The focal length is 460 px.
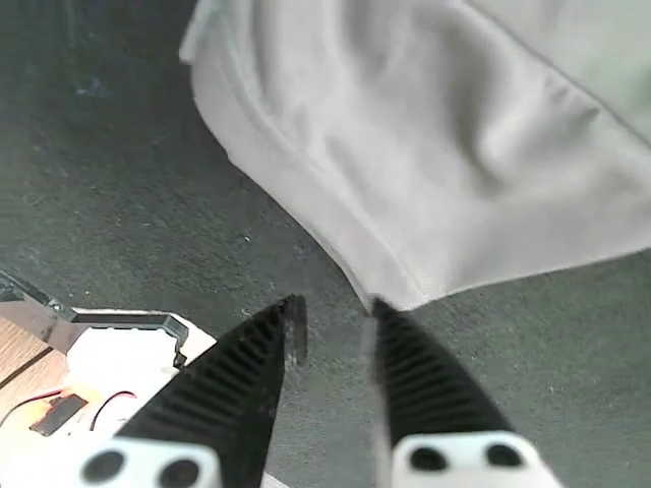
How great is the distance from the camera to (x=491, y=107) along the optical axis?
0.435ft

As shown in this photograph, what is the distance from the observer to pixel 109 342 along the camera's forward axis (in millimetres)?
245

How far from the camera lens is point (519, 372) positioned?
19.9 centimetres

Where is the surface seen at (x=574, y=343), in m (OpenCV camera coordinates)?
(0.093, 0.039, 0.182)

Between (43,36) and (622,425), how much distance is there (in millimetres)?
275

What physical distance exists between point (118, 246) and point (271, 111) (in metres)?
0.101

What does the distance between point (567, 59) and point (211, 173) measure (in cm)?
11.8

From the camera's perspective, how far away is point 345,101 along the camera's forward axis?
0.459 ft

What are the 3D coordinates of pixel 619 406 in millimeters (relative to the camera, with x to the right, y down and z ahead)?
(122, 70, 200)

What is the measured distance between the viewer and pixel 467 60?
0.127 meters

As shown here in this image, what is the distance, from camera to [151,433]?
8.2 cm

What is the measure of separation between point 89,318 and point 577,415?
0.242 m

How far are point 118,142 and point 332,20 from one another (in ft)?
0.298

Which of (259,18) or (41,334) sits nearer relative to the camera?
(259,18)

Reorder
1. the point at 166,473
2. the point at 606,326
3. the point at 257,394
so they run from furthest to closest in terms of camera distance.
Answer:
the point at 606,326 → the point at 257,394 → the point at 166,473

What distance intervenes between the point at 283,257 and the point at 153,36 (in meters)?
0.089

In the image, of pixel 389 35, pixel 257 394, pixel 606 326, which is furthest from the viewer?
pixel 606 326

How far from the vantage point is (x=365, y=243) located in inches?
6.75

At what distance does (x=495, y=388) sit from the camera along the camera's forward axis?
20.9 centimetres

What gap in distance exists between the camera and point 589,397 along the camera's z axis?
0.200 meters

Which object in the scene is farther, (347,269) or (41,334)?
(41,334)

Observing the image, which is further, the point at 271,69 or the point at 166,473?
the point at 271,69

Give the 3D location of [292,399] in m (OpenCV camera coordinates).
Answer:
(-0.025, 0.083, 0.246)
